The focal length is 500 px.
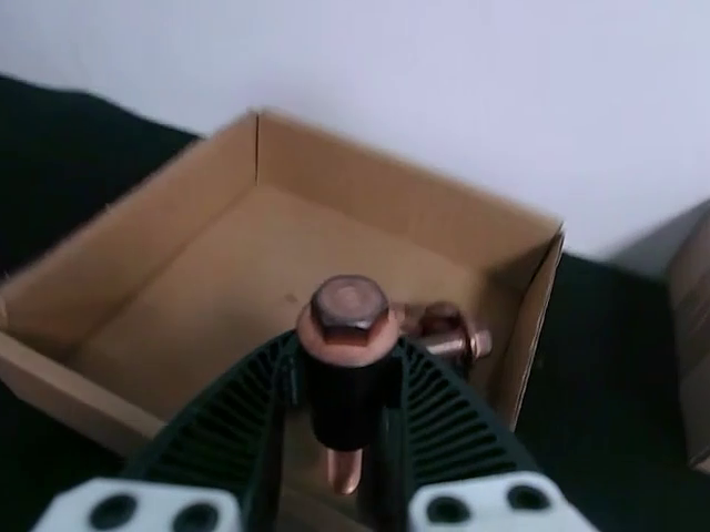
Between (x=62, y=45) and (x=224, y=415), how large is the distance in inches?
11.48

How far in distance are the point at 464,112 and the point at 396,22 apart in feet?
0.174

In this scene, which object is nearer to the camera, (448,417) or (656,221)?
(448,417)

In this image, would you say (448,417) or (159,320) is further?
(159,320)

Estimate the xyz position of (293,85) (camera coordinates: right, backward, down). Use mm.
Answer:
(-30, -267, -92)

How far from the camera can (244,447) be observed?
0.293ft

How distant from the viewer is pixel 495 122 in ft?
0.809

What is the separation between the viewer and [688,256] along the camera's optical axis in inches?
9.96

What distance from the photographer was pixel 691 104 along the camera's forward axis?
21.6cm

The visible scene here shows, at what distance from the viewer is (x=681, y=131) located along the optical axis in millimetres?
224

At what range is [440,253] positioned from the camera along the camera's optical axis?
26.3cm

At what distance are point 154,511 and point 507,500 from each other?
52 mm

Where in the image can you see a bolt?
[350,314]

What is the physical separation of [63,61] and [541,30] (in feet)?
0.883

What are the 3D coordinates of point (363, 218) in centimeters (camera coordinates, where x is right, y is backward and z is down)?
(0.7, -27.5, -2.2)

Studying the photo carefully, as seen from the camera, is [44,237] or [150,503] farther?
[44,237]

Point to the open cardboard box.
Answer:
(145, 222)

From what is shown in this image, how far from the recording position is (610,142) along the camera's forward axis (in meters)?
0.237

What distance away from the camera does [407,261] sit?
26.1 centimetres
